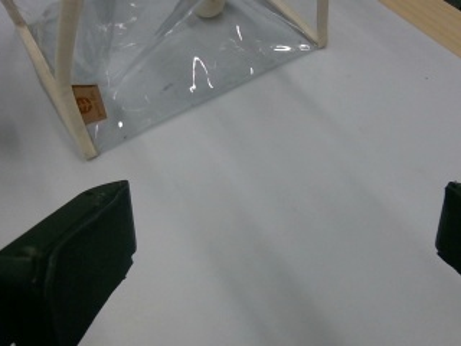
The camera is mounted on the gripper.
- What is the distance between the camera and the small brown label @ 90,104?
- 23.5 centimetres.
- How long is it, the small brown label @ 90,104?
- 2.9 centimetres.
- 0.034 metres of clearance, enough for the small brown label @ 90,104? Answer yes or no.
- Yes.
